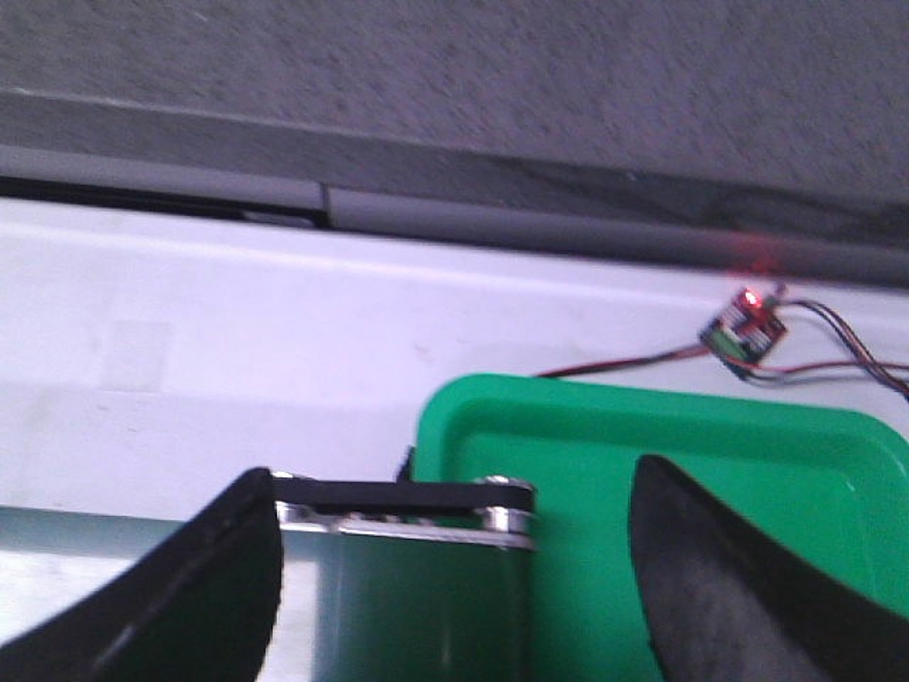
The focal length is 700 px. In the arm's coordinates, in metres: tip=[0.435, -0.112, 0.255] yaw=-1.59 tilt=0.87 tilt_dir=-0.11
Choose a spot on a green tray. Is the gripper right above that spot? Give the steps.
Green tray: at (753, 462)
Going straight down, the gripper lands at: (420, 628)
Gap right in the image ≈ 0.179 m
Gap up in the image ≈ 0.087 m
Image right, in the arm's axes = (cos(yaw), sin(yaw)) = (cos(-1.59), sin(-1.59)) = (-0.019, -1.000)
Image up, in the arm's axes = (-sin(yaw), cos(yaw)) = (1.000, -0.019)
Move = gap right · image right + gap up · image up = 0.179 · (-0.019, -1.000) + 0.087 · (1.000, -0.019) = (0.084, -0.181) m
New position = tip + move = (0.435, -0.112) + (0.084, -0.181) = (0.519, -0.293) m
Distance to move = √(0.084² + (-0.181)²) = 0.200 m
Lined up (within 0.02 m)? 0.200 ≥ 0.02, so no
